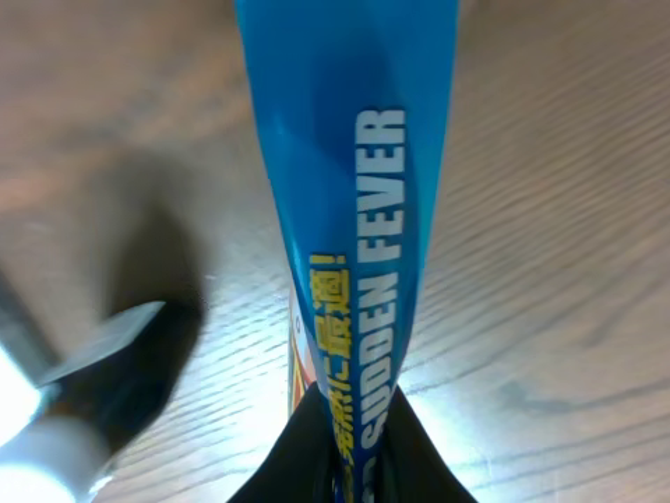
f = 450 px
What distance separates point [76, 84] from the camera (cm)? Approximately 19.3 centimeters
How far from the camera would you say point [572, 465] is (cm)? Approximately 25.7 centimeters
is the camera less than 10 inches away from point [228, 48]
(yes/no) Yes
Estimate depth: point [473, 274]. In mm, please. Approximately 222 millimeters
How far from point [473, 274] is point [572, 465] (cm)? Approximately 13.7 centimeters
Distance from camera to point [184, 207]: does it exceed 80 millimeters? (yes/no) Yes
